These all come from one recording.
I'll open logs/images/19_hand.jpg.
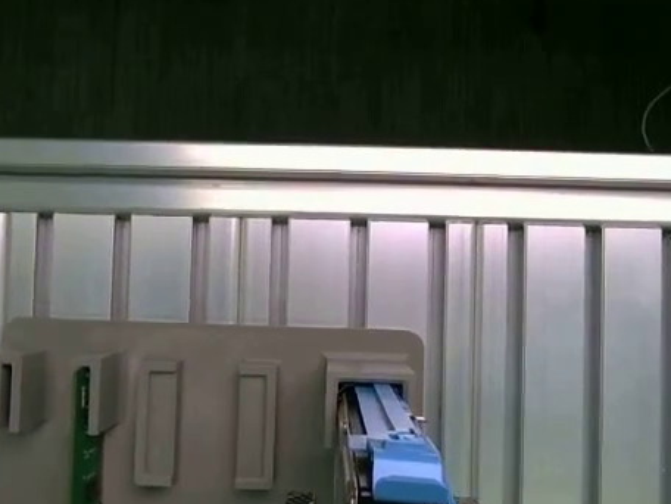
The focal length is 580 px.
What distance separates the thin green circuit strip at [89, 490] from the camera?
Its depth is about 26.5 centimetres.

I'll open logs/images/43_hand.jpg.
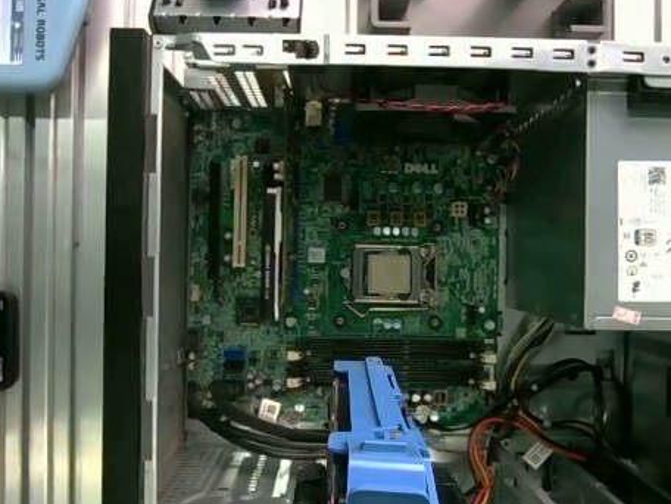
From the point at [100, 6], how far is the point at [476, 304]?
About 38.7 centimetres.

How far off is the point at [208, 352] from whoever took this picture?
Roughly 45.4 centimetres.

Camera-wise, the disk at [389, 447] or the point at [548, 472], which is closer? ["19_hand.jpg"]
The disk at [389, 447], by the look of it.

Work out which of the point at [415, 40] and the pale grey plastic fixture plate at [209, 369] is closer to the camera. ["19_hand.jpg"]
the pale grey plastic fixture plate at [209, 369]

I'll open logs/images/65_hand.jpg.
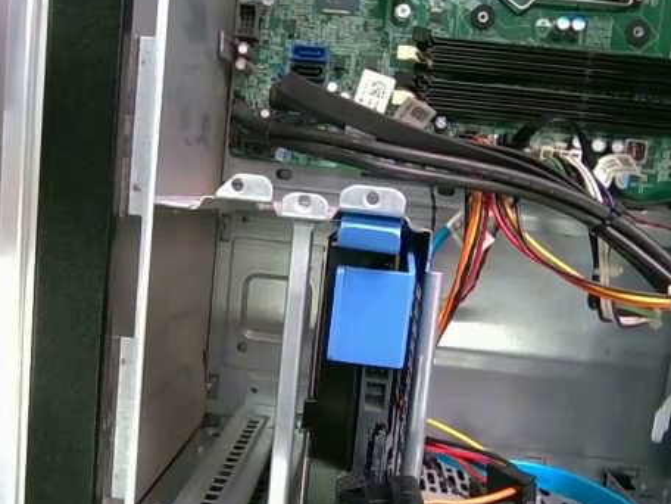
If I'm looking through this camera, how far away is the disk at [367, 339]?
The camera is 15.8 centimetres from the disk at [367, 339].

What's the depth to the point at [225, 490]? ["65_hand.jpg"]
Looks like 22.9 centimetres.

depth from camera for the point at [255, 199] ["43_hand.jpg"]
It's 45.4 centimetres away.

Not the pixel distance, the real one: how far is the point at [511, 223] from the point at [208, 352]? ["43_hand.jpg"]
I get 25.9 centimetres.

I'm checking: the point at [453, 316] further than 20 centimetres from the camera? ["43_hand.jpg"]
yes

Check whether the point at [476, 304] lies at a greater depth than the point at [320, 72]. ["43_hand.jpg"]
yes

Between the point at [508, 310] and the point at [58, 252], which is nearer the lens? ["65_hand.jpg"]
The point at [58, 252] is closer to the camera.

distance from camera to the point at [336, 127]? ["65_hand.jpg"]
Somewhere near 23.3 centimetres.

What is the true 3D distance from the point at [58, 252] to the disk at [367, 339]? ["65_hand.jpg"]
It's about 8.2 centimetres.

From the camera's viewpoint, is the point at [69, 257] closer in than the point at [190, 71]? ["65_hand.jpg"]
yes

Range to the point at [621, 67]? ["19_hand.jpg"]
Approximately 107.7 centimetres.

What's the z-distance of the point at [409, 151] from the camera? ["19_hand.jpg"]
Looks like 29.3 centimetres.

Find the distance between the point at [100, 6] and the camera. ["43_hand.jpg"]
That's 47.7 centimetres.

